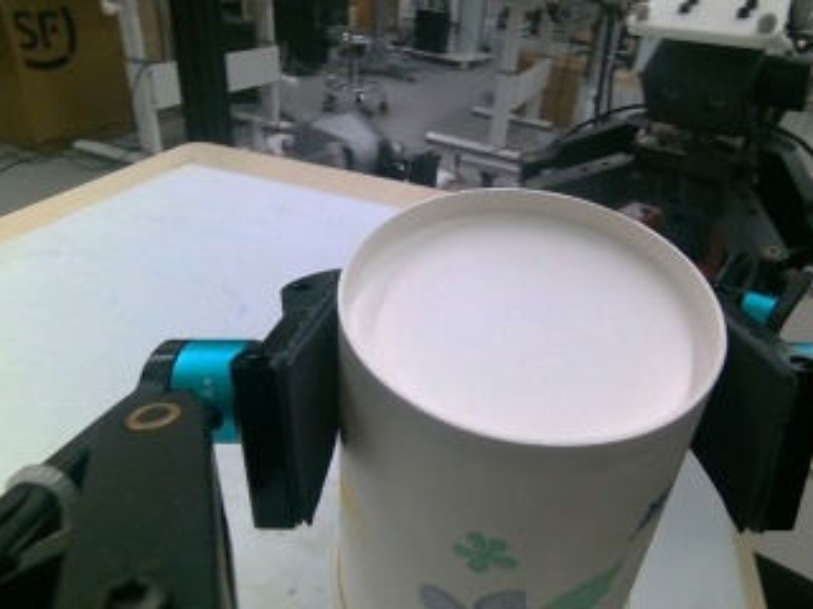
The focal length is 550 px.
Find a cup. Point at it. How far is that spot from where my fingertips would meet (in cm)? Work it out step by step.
Where the fingertips would meet: pixel (502, 340), depth ~ 11.4 cm
Cup: pixel (524, 419), depth ~ 7.5 cm
Forward = object depth - fingertip depth = 7.5 - 11.4 = -3.9 cm
Right of the fingertips ~ 0.0 cm
Down from the fingertips ~ 0.8 cm
Distance = sqrt(forward**2 + right**2 + down**2) = sqrt((-3.9)**2 + 0.0**2 + 0.8**2) = 4.0 cm
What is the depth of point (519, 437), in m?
0.07
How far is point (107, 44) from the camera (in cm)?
220.0
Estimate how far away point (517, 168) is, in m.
2.49
